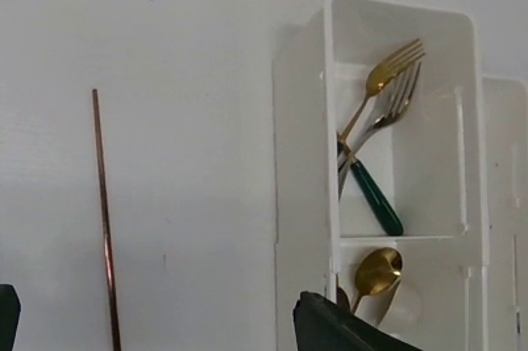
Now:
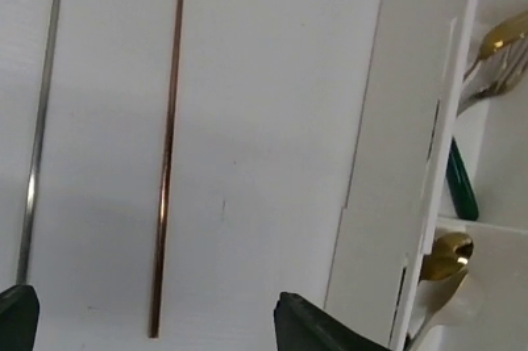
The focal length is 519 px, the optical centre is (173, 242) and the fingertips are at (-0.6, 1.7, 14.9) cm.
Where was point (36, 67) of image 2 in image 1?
out of view
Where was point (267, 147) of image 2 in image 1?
[195, 203]
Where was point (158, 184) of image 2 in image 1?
[102, 252]
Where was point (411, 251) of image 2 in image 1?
[326, 271]
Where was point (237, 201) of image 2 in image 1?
[176, 254]
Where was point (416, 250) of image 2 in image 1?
[328, 269]
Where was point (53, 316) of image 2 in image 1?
out of view
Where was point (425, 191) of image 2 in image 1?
[326, 218]
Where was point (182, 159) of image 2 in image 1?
[119, 226]
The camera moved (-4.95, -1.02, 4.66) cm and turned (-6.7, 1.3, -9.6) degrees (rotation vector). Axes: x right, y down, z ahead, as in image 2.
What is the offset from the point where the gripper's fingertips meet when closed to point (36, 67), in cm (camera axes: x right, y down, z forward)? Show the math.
Same point in image 1: out of view, so can't triangulate
Depth by eye ≈ 31.0 cm
Right of the camera = (x − centre x) × depth / focal length = (36 − 173) × 31.0 / 519 = -8.2 cm
Down from the camera = (y − centre y) × depth / focal length = (67 − 242) × 31.0 / 519 = -10.5 cm
Offset = (right, down, depth) − fingertips = (-8.2, -10.5, 31.0) − (-0.6, 1.7, 14.9) = (-7.6, -12.2, 16.1) cm
Is that point where the fingertips would close? no
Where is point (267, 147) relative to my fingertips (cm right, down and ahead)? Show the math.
Same point in image 1: (195, 203)
Lens distortion: small
Corrected for the turn = (195, 203) rotated by (6.7, -1.3, 9.6) degrees = (195, 145)
Shift in x = 195 − 267 = -72 px
Pixels from centre = 195 − 173 = 22 px
Depth = (focal length × move right − pixels from centre × move ahead) / shift = (519 × (-4.95) − 22 × 4.66) / (-72) = (-2569.05 − 102.52) / (-72) = -2671.57 / (-72) = 37.1 cm
Right of the camera = (x − centre x) × depth / focal length = (267 − 173) × 37.1 / 519 = 6.7 cm
Down from the camera = (y − centre y) × depth / focal length = (147 − 242) × 37.1 / 519 = -6.8 cm
Offset = (right, down, depth) − fingertips = (6.7, -6.8, 37.1) − (-0.6, 1.7, 14.9) = (7.3, -8.5, 22.2) cm
Is that point where the fingertips would close? no
